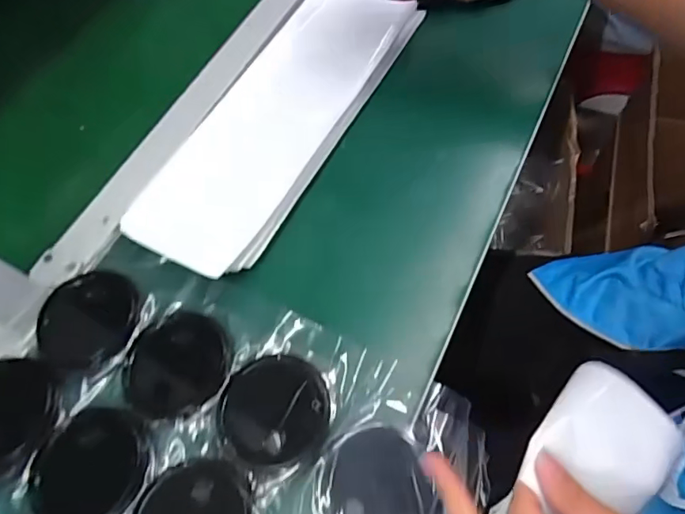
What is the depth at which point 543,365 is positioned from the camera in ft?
1.916

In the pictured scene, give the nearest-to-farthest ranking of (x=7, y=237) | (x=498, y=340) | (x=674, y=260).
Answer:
1. (x=674, y=260)
2. (x=498, y=340)
3. (x=7, y=237)

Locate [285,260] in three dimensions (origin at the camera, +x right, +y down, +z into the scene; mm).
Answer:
(-48, 3, 440)

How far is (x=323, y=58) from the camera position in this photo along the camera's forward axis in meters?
0.515

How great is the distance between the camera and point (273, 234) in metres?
0.429

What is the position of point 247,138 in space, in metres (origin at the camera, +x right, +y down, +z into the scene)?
(-0.093, -0.118, 0.512)

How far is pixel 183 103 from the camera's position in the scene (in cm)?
51.2

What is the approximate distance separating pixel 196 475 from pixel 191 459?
0.039 ft

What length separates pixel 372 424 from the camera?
0.350m

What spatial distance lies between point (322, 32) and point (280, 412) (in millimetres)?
375

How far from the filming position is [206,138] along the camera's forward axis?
50.2cm

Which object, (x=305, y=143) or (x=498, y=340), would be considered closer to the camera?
(x=305, y=143)

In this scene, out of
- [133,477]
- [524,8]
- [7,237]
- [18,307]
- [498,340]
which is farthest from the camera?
[7,237]

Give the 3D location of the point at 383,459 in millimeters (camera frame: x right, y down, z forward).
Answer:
(28, 135, 342)

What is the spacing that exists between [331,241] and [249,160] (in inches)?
4.93

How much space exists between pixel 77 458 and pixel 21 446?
45mm

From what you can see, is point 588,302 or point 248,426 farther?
point 588,302

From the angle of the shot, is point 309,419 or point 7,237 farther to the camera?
point 7,237

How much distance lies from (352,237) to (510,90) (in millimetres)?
287

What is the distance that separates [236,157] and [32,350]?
0.795ft

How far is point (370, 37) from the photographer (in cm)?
51.4

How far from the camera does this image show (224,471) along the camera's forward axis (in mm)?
350

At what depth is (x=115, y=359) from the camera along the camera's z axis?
39.5 centimetres
